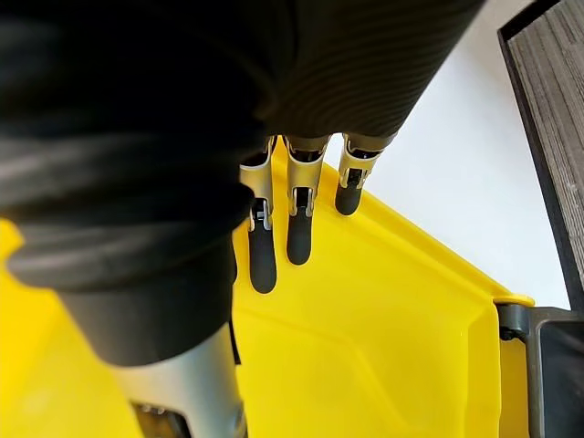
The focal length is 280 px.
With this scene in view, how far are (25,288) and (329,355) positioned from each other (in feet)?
0.584

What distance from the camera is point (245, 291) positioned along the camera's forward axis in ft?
0.571

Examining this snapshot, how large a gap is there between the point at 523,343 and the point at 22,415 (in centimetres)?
34.8

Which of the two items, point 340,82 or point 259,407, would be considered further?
point 259,407

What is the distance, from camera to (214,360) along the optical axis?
6.3 centimetres

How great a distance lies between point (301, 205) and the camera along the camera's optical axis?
0.538 ft

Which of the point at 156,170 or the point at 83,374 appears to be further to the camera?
the point at 83,374

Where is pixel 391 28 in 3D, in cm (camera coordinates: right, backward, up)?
(2.1, -5.2, 3.9)

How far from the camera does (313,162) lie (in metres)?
0.137

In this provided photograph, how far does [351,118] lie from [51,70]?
7.0 cm

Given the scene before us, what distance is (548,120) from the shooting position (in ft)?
1.948

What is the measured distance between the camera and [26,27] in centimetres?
3.3

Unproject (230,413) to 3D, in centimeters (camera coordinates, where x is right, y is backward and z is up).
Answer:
(-1.3, -6.9, -4.6)

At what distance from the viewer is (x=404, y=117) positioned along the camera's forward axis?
0.295 feet

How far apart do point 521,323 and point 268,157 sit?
0.276m

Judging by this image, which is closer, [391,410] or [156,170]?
[156,170]

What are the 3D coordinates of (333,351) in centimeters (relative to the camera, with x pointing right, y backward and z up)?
(3.6, -19.7, -8.6)

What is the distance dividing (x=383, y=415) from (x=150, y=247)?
0.225 metres

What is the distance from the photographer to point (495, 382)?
23.1cm

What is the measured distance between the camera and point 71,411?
0.128 m

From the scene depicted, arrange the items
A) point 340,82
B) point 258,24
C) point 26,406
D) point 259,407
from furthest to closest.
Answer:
point 259,407, point 26,406, point 340,82, point 258,24

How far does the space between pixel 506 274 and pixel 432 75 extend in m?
0.371

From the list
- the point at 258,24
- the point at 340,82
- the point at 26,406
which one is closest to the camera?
the point at 258,24
